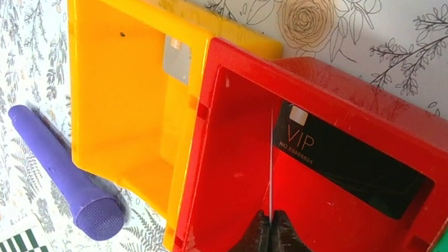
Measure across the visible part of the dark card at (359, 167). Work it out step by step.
Physical size: about 8.8 cm
Edge pixels: (278, 120), (412, 199)
Size in pixels = sqrt((412 - 278)^2 + (199 - 120)^2) = 156 px
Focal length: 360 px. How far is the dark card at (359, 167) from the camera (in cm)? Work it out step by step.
Depth = focal length * physical size / size in pixels = 360 * 8.8 / 156 = 20.3 cm
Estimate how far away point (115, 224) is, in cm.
39.4
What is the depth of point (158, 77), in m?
0.285
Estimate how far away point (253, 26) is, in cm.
23.4
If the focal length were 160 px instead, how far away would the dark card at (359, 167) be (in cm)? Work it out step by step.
Depth = focal length * physical size / size in pixels = 160 * 8.8 / 156 = 9.0 cm
